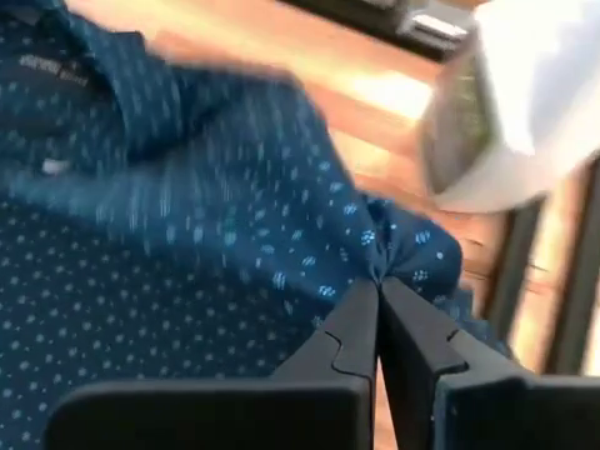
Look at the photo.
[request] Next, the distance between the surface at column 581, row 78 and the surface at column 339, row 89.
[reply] Around 8 in
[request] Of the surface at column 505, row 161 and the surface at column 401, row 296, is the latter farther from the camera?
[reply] No
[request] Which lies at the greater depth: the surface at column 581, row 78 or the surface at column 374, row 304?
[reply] The surface at column 581, row 78
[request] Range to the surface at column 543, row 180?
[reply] Around 9 in
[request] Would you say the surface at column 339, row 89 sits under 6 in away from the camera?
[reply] No
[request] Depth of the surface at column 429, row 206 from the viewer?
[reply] Around 12 in
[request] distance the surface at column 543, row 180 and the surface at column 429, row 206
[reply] Around 4 in
